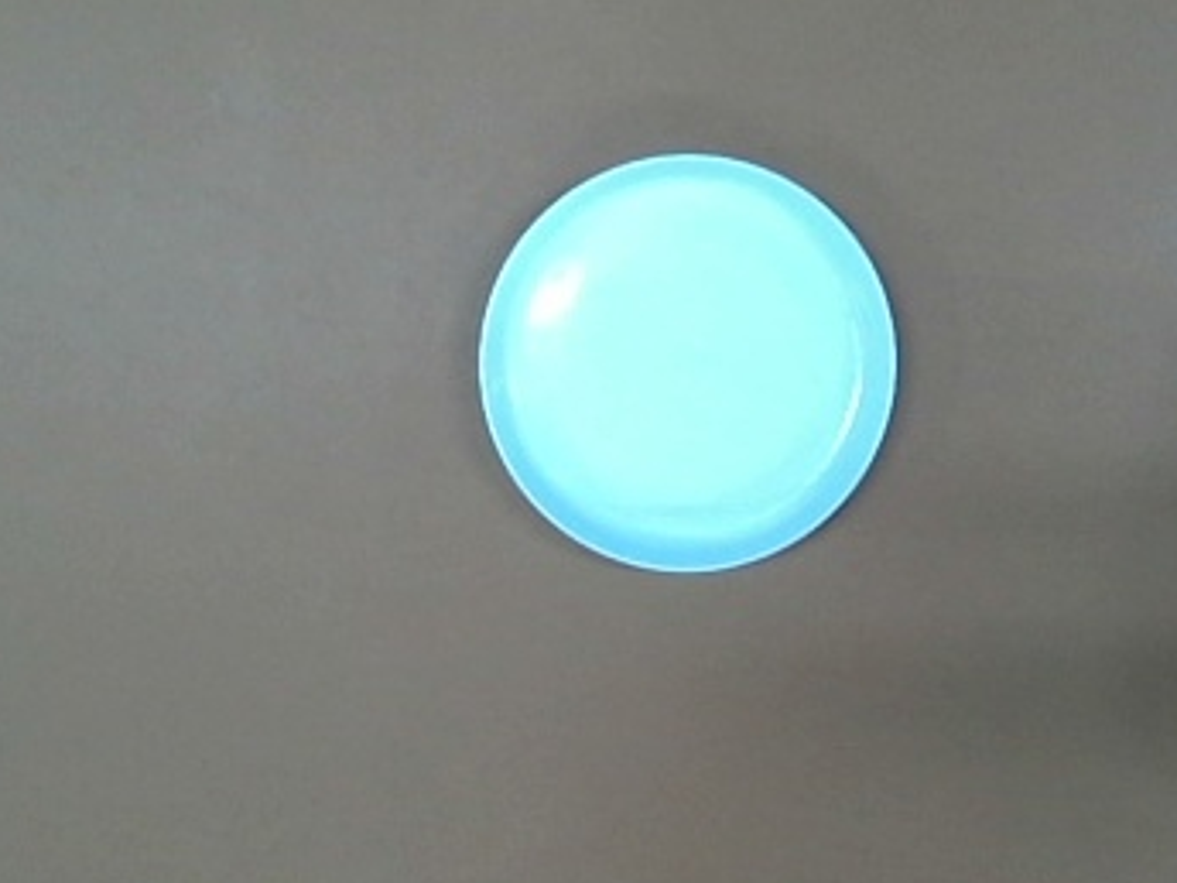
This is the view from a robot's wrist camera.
Give the depth of the light blue plate seen at (x=689, y=343) relative to the camera. [cm]
Approximately 60.3 centimetres.
Width of the light blue plate seen at (x=689, y=343) please. [cm]
Approximately 18.6 centimetres.
